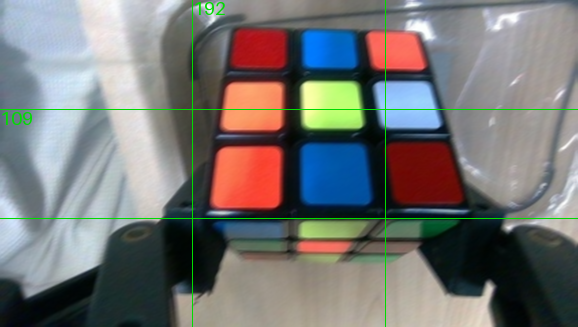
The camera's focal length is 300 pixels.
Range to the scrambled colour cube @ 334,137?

0.072 metres.

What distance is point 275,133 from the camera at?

0.072 metres.

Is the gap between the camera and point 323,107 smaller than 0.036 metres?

No.

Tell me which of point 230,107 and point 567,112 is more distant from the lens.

Point 567,112.

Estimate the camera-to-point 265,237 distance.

0.075 metres.

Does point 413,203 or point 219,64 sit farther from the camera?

Point 219,64.

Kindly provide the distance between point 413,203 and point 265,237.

0.036 metres.

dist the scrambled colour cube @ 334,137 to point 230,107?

0.028 metres.

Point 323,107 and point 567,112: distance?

0.141 metres.

